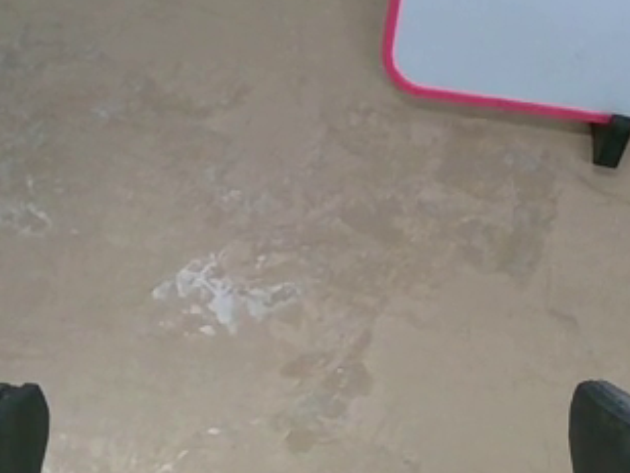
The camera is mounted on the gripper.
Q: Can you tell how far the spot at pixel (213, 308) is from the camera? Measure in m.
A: About 0.474 meters.
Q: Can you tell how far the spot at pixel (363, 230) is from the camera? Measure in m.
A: About 0.490 meters.
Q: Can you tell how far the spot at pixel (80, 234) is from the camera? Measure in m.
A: About 0.481 meters.
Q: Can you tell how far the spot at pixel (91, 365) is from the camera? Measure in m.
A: About 0.462 meters.
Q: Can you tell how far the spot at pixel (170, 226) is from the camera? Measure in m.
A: About 0.485 meters.
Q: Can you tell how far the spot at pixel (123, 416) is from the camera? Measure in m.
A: About 0.455 meters.
